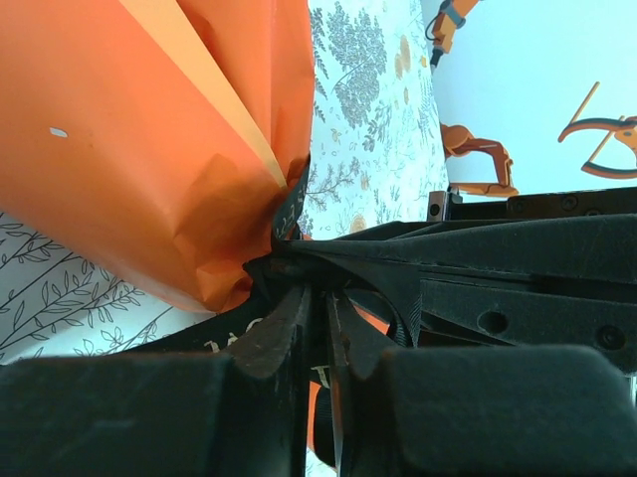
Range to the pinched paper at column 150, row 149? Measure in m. 0.102
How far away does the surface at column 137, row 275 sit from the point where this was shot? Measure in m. 0.138
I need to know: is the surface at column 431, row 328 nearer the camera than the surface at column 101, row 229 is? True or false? False
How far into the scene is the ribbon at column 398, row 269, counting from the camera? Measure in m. 0.133
